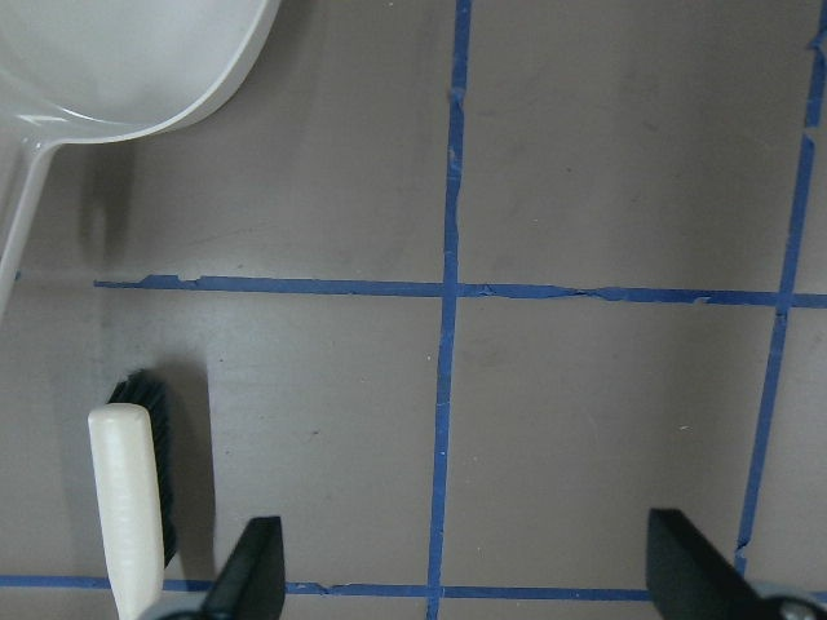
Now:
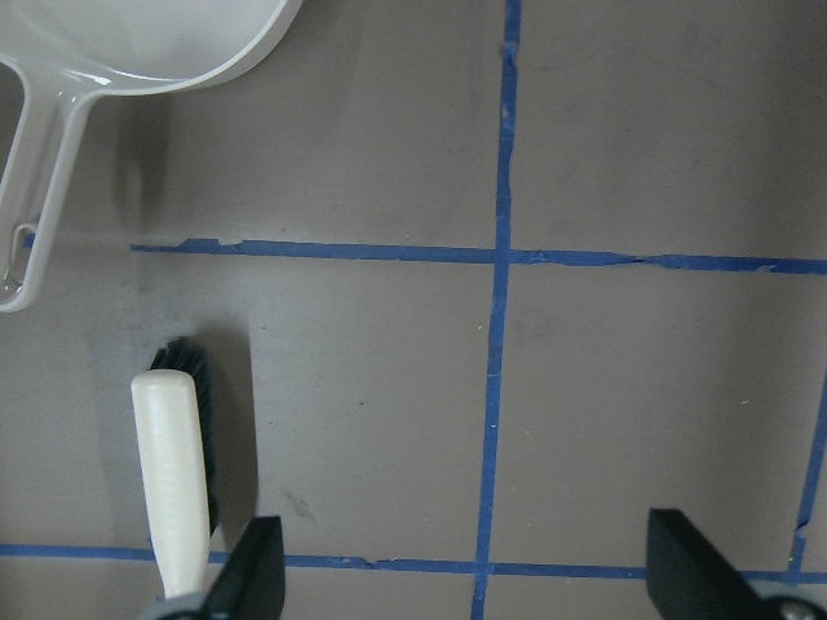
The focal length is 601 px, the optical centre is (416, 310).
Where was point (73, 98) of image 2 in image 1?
[37, 145]
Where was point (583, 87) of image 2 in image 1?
[522, 132]
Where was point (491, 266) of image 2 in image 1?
[439, 300]
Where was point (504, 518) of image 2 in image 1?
[458, 544]
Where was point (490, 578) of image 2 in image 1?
[441, 601]
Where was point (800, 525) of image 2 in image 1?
[740, 545]
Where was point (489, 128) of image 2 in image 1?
[434, 170]
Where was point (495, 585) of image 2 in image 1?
[446, 608]
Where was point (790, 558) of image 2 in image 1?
hidden
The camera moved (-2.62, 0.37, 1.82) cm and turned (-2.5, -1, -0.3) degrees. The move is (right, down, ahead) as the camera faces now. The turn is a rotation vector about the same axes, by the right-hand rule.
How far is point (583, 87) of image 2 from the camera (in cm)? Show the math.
Same point in image 1: (522, 132)
Lens distortion: small
Corrected for the turn = (522, 132) rotated by (2.5, 1, 0.3) degrees = (535, 103)
Shift in x = 535 − 583 = -48 px
Pixels from centre = 535 − 416 = 119 px
Depth = (focal length × move right − pixels from centre × move ahead) ÷ shift = (601 × (-2.62) − 119 × 1.82) ÷ (-48) = (-1574.62 − 216.58) ÷ (-48) = -1791.2 ÷ (-48) = 37.3 cm
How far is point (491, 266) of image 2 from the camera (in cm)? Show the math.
Same point in image 1: (439, 300)
Lens distortion: small
Corrected for the turn = (439, 300) rotated by (2.5, 1, 0.3) degrees = (450, 274)
Shift in x = 450 − 491 = -41 px
Pixels from centre = 450 − 416 = 34 px
Depth = (focal length × move right − pixels from centre × move ahead) ÷ shift = (601 × (-2.62) − 34 × 1.82) ÷ (-41) = (-1574.62 − 61.88) ÷ (-41) = -1636.5 ÷ (-41) = 39.9 cm
